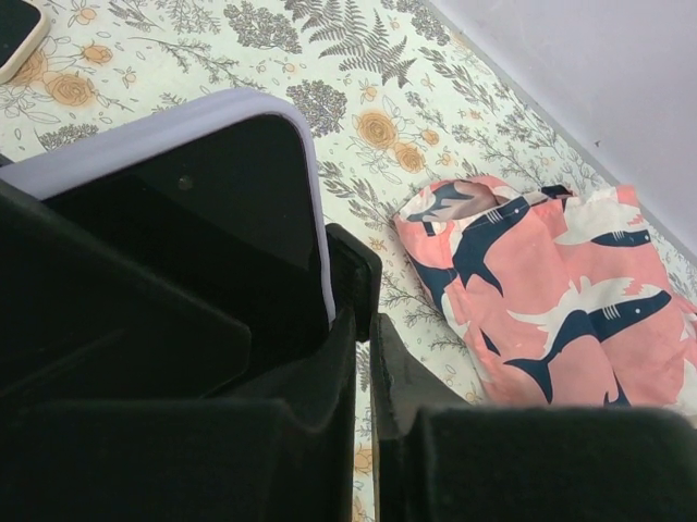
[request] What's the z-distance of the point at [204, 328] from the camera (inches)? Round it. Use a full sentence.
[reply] The camera is separated from the point at [204, 328] by 4 in.
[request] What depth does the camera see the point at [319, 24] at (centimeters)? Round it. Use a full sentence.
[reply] The point at [319, 24] has a depth from the camera of 47 cm.
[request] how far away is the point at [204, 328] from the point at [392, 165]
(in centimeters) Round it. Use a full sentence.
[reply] Measured point to point, the point at [392, 165] and the point at [204, 328] are 37 cm apart.
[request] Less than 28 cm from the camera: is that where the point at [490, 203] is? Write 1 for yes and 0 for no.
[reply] 0
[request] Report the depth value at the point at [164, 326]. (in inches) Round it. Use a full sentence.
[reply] The estimated depth of the point at [164, 326] from the camera is 3 in.
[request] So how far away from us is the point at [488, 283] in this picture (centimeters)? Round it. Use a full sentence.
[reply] The depth of the point at [488, 283] is 39 cm.
